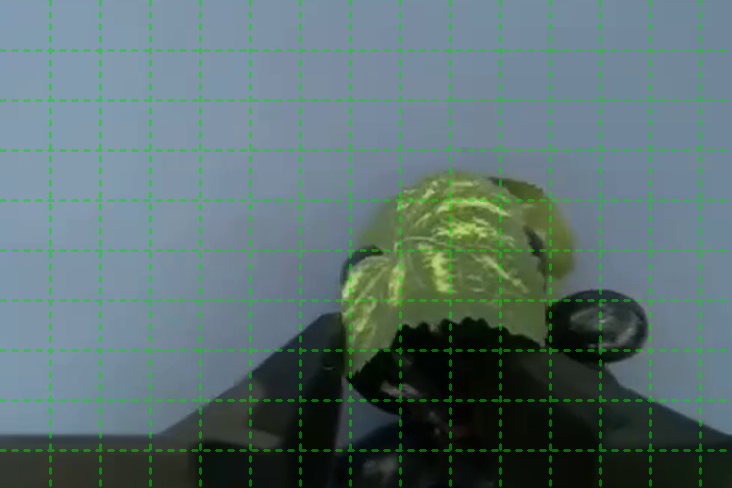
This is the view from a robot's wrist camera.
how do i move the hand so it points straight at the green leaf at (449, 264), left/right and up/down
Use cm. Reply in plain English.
0.6cm to the right and 2.4cm up.
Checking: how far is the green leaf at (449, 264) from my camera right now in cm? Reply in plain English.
It's about 8.5cm away.
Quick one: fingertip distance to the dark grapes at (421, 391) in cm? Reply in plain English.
Around 1.7cm, I'd say.
